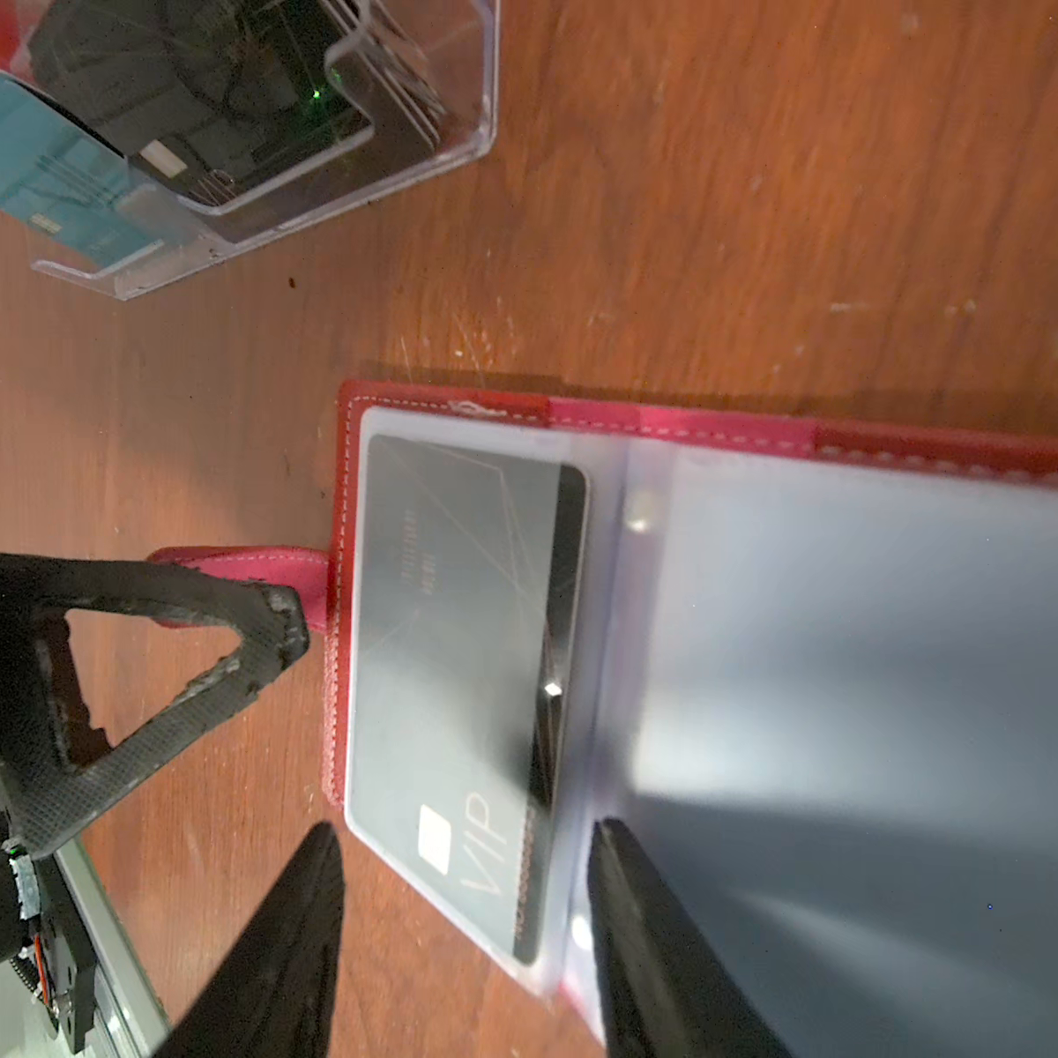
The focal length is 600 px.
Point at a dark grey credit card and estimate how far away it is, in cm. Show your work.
Pixel: (473, 519)
Edge pixels: (432, 889), (478, 452)
Apparent span = √((478 - 432)² + (889 - 452)²) = 439 px
Physical span ≈ 8.6 cm
Depth = focal length × physical span / apparent span = 600 × 8.6 / 439 = 11.8 cm
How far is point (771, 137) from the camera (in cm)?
8.2
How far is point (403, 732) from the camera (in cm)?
12.8
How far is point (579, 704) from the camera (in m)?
0.10
